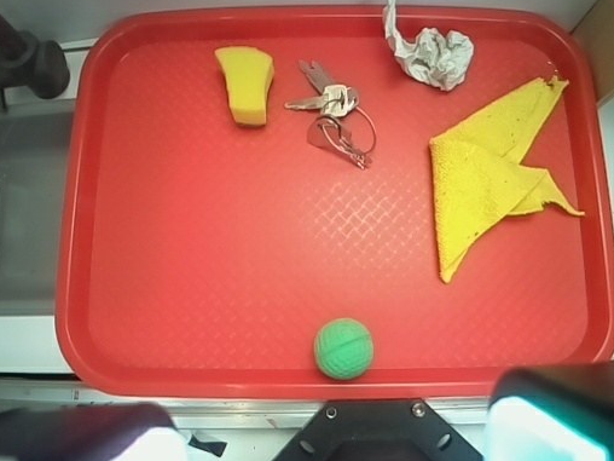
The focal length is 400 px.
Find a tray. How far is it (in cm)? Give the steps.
Pixel: (193, 274)
Edge pixels: (65, 207), (607, 198)
Span in pixels = sqrt((607 - 65)**2 + (207 - 198)**2) = 542 px
True span ~ 41.7 cm
Distance from the camera = focal length * true span / span in pixels = 400 * 41.7 / 542 = 30.8 cm
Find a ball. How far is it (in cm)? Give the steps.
Pixel: (343, 349)
Edge pixels: (314, 349), (374, 349)
Span in pixels = 374 - 314 = 60 px
True span ~ 4.1 cm
Distance from the camera = focal length * true span / span in pixels = 400 * 4.1 / 60 = 27.3 cm
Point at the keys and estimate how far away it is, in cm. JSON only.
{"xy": [335, 117], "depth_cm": 31.4}
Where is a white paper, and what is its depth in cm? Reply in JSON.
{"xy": [430, 52], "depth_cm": 31.2}
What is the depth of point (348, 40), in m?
0.328
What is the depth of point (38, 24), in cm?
32.1
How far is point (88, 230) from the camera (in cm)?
30.2
